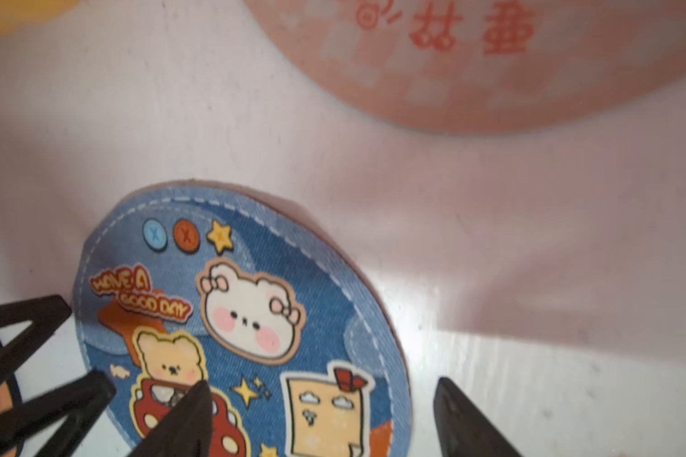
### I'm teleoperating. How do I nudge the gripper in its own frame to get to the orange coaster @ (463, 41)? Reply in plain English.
Roughly 0.038 m to the right, 0.092 m up and 0.038 m forward.

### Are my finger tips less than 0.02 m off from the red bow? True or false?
false

